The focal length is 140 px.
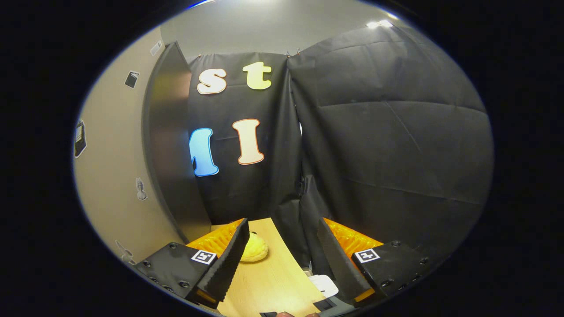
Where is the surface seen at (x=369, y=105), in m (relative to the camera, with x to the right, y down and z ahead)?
(0.339, -0.251, 0.430)

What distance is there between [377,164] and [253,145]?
2.296ft

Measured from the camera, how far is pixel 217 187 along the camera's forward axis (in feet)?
2.618

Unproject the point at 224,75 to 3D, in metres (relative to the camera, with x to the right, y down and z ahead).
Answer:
(-0.375, -0.635, 0.693)

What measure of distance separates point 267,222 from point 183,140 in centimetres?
70.6

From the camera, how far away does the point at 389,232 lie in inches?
15.65

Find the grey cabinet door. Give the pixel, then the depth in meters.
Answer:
(170, 141), 0.312 meters

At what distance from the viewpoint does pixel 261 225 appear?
0.778m

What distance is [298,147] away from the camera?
2.915ft

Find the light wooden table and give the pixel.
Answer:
[273,286]

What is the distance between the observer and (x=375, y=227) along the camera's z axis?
0.467 meters

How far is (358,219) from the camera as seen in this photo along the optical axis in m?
0.556

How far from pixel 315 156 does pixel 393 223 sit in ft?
1.889

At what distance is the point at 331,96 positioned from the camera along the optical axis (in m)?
0.579

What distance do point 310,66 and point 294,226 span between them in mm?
1232

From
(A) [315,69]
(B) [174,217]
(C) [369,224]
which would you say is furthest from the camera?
(A) [315,69]

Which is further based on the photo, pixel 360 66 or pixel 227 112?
pixel 227 112

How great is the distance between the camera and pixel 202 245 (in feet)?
0.264

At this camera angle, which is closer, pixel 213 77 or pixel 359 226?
pixel 359 226
